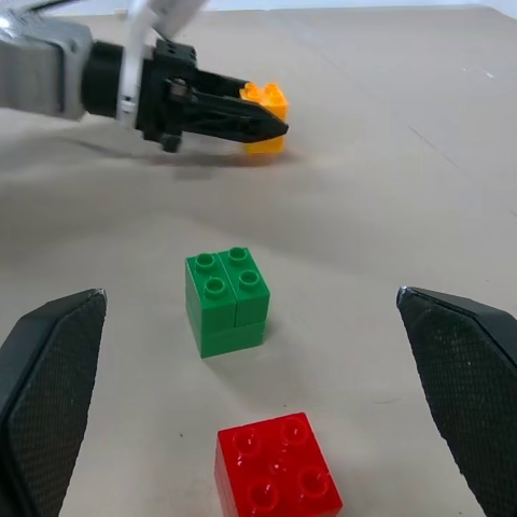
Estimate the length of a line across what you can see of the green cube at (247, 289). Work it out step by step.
Real span ≈ 3.4 cm
Endpoints: (238, 247), (255, 322)
Span in pixels = √((255 − 238)² + (322 − 247)²) = 77 px
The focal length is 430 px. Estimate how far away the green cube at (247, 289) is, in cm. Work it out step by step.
Depth = focal length × real span / span in pixels = 430 × 3.4 / 77 = 19.0 cm
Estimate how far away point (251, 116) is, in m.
0.283
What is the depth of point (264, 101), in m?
0.307
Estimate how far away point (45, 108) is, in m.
0.268
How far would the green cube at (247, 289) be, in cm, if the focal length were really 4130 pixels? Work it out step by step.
Depth = focal length × real span / span in pixels = 4130 × 3.4 / 77 = 182.4 cm
